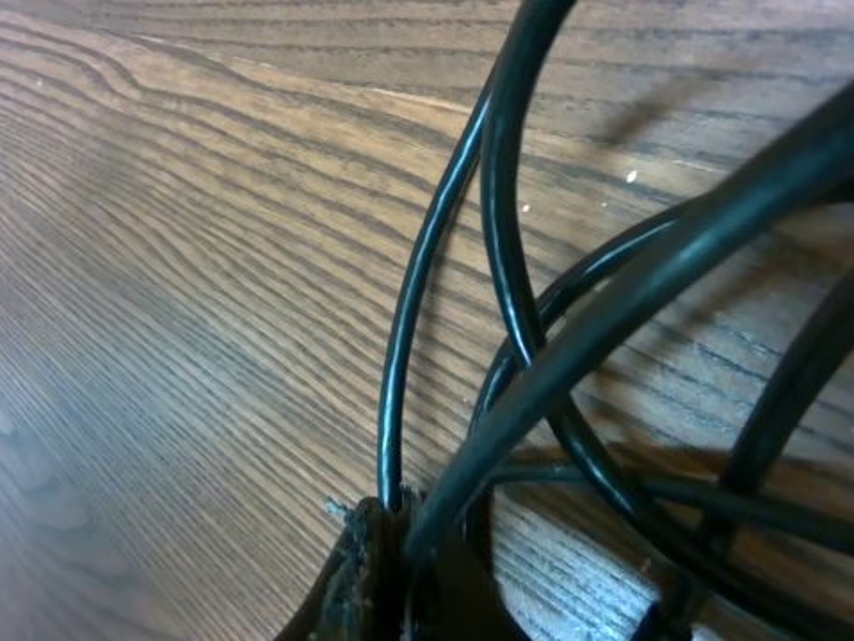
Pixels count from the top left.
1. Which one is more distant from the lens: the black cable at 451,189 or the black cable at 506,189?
Given the black cable at 451,189 and the black cable at 506,189, the farther one from the lens is the black cable at 451,189.
